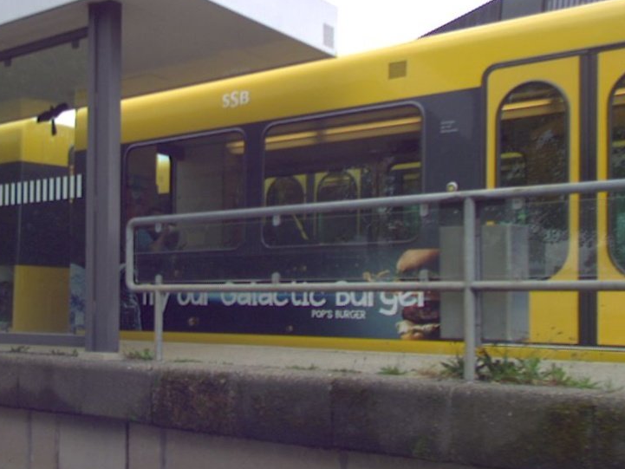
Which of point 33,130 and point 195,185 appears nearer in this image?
point 33,130

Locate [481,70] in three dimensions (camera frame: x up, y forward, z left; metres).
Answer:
(1.20, 7.04, -1.23)

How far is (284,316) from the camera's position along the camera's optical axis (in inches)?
299

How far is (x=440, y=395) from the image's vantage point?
4111 millimetres

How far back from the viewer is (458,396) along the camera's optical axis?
4072mm

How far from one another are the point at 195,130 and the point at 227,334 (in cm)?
189

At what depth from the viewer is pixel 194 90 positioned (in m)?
8.14

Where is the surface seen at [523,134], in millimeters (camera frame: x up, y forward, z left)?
(438, 4280, -930)

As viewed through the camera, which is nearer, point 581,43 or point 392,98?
point 581,43

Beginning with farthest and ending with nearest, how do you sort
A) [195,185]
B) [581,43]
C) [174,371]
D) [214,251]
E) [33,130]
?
[195,185] > [33,130] > [214,251] > [581,43] > [174,371]

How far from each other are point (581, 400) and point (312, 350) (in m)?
3.41

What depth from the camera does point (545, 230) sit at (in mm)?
4240

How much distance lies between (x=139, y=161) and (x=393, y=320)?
343cm

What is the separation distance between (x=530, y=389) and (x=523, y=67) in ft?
11.3

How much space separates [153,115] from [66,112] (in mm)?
976

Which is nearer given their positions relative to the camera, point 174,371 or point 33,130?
point 174,371

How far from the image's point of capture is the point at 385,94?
7.35 m

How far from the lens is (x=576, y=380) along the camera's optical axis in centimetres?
426

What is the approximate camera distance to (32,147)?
969 cm

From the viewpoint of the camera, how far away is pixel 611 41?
6.46 m

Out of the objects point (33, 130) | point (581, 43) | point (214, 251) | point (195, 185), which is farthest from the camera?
point (195, 185)

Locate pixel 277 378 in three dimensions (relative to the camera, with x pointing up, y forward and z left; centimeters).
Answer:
(-73, 452, 19)

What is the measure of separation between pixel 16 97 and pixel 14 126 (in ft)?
5.71
